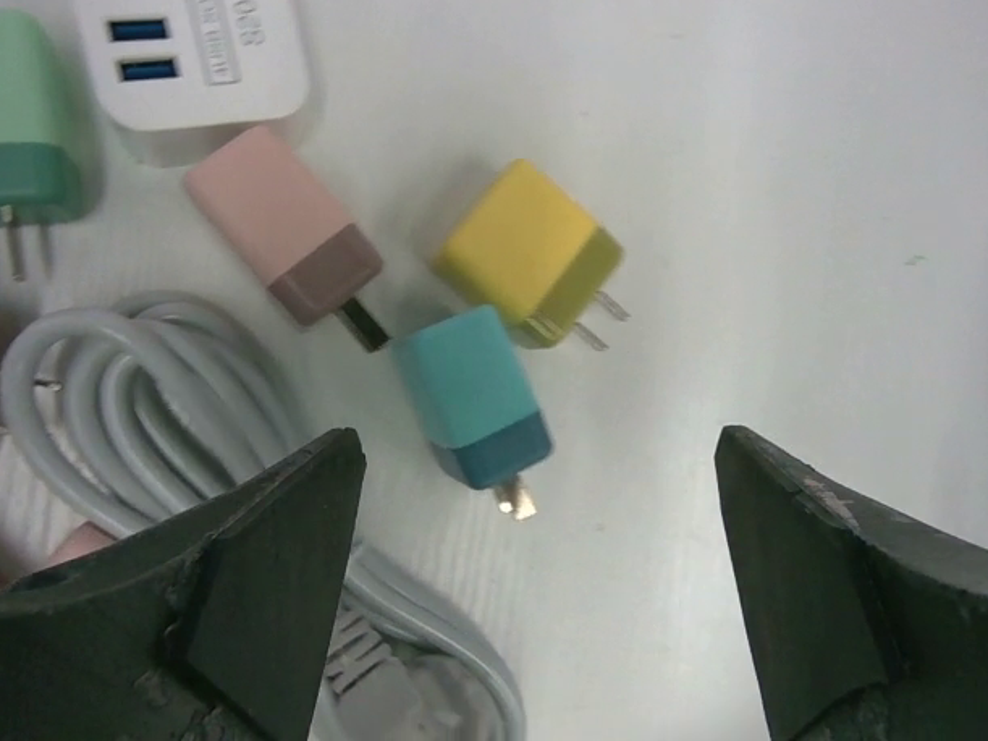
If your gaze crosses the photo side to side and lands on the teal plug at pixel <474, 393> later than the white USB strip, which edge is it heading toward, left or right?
right
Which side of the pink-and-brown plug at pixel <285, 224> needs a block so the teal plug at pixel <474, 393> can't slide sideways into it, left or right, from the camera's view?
right
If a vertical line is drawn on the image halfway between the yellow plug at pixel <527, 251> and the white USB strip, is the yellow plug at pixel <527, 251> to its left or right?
right
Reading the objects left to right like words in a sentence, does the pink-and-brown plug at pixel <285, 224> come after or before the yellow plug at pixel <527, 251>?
before
